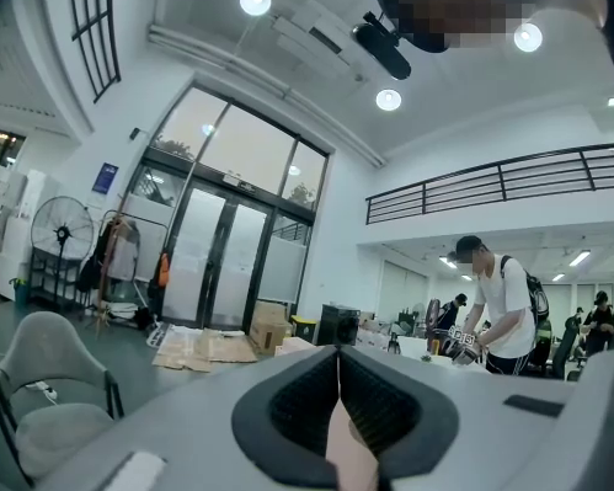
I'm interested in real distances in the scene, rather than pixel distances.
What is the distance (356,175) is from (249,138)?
8.429 feet

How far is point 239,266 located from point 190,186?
1568 millimetres

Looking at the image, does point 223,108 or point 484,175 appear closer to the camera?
point 484,175

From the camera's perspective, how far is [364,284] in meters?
4.276

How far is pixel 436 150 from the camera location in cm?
319.4

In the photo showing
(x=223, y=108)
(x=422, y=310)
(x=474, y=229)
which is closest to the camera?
(x=474, y=229)

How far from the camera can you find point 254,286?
320.1 cm

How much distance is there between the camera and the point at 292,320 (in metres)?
3.148

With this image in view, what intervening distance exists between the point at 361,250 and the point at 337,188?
5.044ft

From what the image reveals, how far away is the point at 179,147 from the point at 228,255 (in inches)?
81.61

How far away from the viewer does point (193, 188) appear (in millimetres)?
2853

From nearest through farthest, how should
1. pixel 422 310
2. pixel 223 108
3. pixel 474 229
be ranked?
1. pixel 474 229
2. pixel 223 108
3. pixel 422 310

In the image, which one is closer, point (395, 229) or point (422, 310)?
point (395, 229)

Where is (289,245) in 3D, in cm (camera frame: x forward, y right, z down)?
(367.7, -34.1, -0.1)

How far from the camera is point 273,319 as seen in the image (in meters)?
2.780

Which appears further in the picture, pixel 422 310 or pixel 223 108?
pixel 422 310

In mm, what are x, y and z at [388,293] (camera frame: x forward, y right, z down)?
(4780, 2262, 1350)

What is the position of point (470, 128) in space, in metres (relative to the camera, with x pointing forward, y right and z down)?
(2.588, 3.226, -2.480)

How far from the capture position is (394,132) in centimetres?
399.8

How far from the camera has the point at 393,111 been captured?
3.537 m

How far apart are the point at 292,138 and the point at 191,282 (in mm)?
3517

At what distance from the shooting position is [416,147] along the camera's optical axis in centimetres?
367.4

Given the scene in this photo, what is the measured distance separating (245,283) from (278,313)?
2.527 ft
